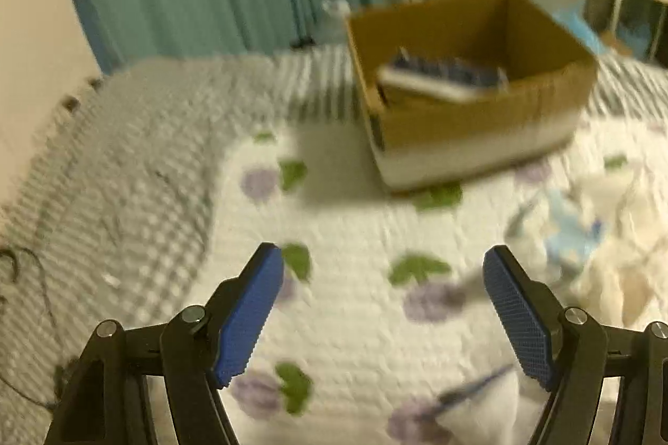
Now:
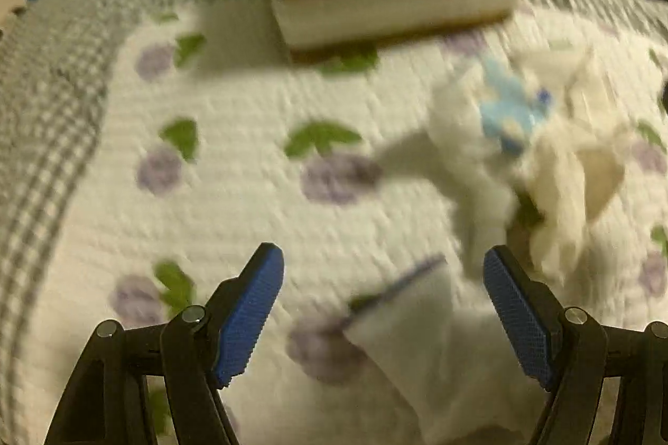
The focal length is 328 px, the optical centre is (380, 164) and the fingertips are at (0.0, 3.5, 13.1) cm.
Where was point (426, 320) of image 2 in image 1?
[497, 409]
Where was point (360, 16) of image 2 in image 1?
[448, 161]
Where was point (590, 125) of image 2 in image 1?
[634, 243]
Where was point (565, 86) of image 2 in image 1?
[616, 208]
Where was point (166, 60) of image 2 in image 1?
[270, 183]
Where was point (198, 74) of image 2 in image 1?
[305, 202]
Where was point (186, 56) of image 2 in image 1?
[291, 182]
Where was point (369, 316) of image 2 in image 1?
[454, 406]
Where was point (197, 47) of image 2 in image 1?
[300, 175]
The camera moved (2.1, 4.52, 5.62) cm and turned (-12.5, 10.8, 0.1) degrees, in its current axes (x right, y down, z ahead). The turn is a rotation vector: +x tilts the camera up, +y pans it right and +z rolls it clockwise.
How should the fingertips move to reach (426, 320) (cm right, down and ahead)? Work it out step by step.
Same point in image 1: (497, 409)
Lens distortion: too large to triangulate
Estimated depth ≈ 15.7 cm
Right of the camera ≈ 2.4 cm
Down from the camera ≈ 8.2 cm
Offset = (right, down, depth) - fingertips = (2.4, 8.2, 15.7) - (0.0, 3.5, 13.1) = (2.4, 4.7, 2.6) cm
Between the fingers? no
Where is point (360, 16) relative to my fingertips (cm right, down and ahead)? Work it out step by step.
Same point in image 1: (448, 161)
Lens distortion: too large to triangulate
Estimated depth ≈ 21.9 cm
Right of the camera ≈ -1.4 cm
Down from the camera ≈ -10.8 cm
Offset = (right, down, depth) - fingertips = (-1.4, -10.8, 21.9) - (0.0, 3.5, 13.1) = (-1.4, -14.3, 8.8) cm
Between the fingers? no
